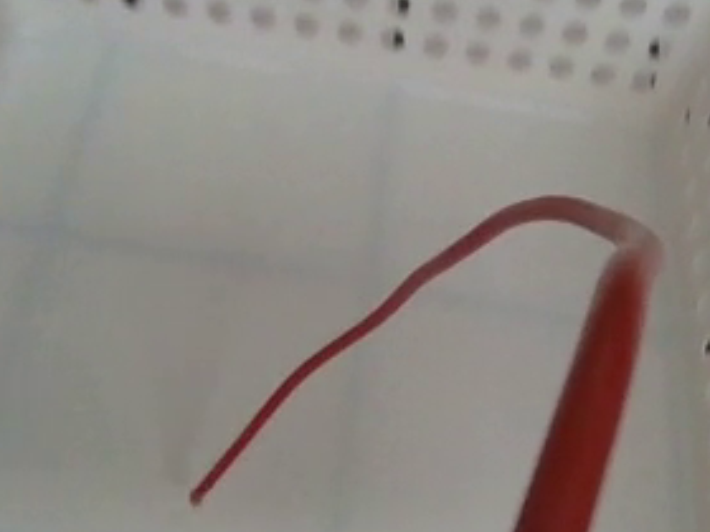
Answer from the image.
depth to the surface at (224, 135)	33.7 cm.
measured depth of the surface at (663, 95)	34.6 cm.
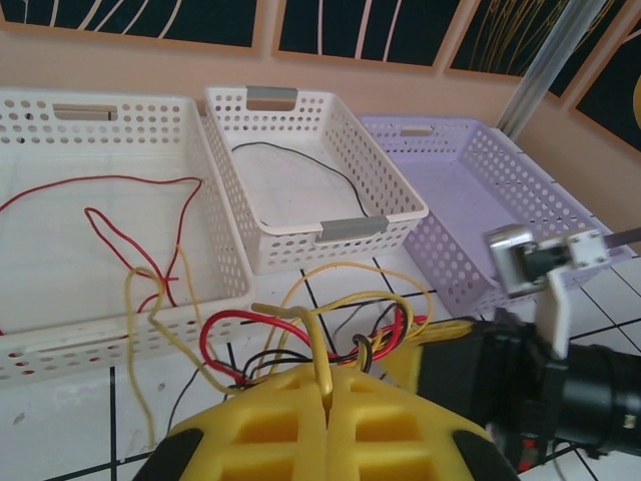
depth to the surface at (85, 68)	54.3 cm.
measured depth of the surface at (92, 112)	47.9 cm.
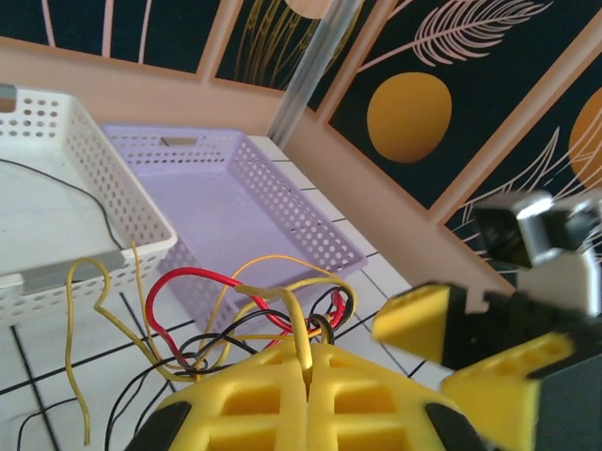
depth to the surface at (467, 23)	64.8 cm.
measured depth of the surface at (529, 30)	59.4 cm.
